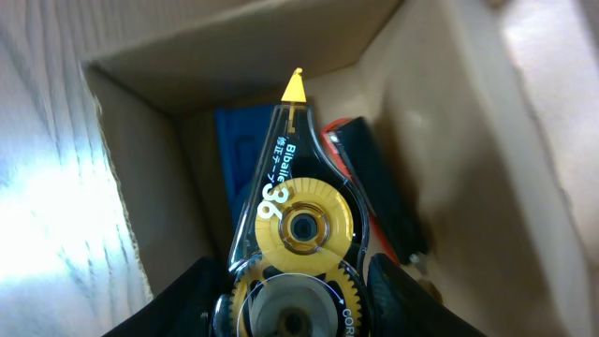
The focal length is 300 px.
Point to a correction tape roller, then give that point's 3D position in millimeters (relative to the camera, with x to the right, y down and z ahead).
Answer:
(291, 215), at (-1, 14, 84)

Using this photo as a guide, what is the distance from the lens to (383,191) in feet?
0.595

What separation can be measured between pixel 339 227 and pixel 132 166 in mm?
87

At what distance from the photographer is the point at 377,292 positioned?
0.276 ft

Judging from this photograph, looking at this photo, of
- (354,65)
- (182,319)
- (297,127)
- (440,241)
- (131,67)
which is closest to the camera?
(182,319)

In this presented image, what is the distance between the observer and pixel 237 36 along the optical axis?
0.121 m

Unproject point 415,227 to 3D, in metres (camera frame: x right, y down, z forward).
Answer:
(0.072, 0.037, 0.185)

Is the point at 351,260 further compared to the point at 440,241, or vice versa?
the point at 440,241

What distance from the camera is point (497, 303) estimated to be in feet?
0.483

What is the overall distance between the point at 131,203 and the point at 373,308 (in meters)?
0.090

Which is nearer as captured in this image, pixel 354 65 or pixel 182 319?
pixel 182 319

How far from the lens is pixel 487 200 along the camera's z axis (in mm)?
133

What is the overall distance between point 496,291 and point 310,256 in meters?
0.118

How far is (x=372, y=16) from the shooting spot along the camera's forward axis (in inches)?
5.61

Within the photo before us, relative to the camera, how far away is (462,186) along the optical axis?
0.476ft

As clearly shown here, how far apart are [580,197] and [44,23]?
16.00 inches

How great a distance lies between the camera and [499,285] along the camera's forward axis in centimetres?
14.2

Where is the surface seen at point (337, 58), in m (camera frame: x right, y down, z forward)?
(0.025, -0.067, 0.186)
